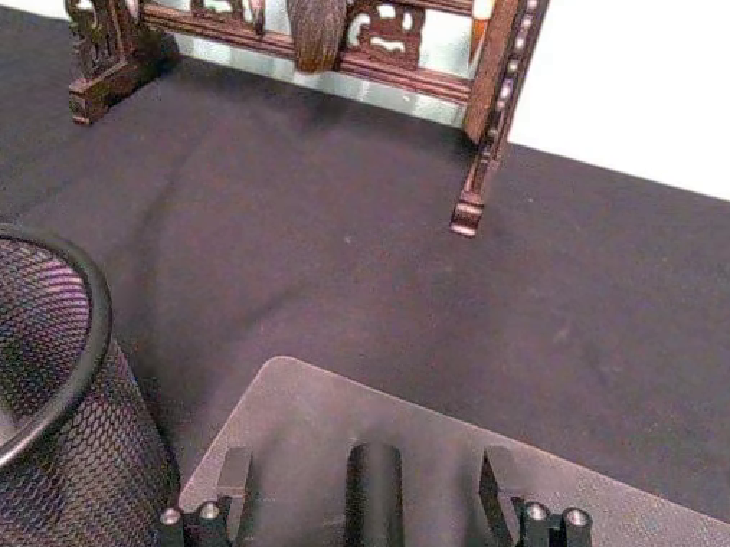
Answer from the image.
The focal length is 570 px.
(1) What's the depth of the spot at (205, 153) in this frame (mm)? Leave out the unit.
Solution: 347
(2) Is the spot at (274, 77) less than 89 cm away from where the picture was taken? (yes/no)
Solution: yes
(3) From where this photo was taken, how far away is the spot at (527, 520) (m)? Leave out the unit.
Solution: 0.138
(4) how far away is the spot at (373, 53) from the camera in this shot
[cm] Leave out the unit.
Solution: 31.3
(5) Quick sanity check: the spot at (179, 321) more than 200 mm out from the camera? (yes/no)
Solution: yes
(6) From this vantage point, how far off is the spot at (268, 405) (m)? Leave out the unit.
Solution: 0.231
